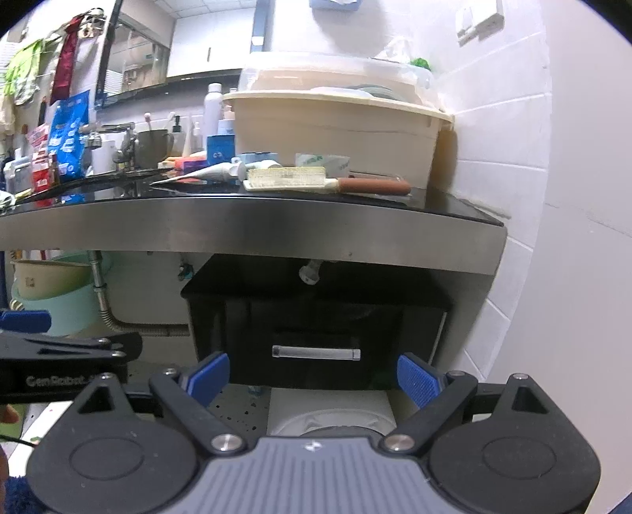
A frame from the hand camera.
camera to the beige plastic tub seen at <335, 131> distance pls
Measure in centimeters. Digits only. 47.4
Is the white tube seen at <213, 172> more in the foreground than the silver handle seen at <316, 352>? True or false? True.
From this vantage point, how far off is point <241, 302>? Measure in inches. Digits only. 18.0
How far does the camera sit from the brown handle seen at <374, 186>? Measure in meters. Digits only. 0.361
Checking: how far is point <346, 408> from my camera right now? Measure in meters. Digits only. 0.578
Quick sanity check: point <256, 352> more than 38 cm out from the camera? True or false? True.
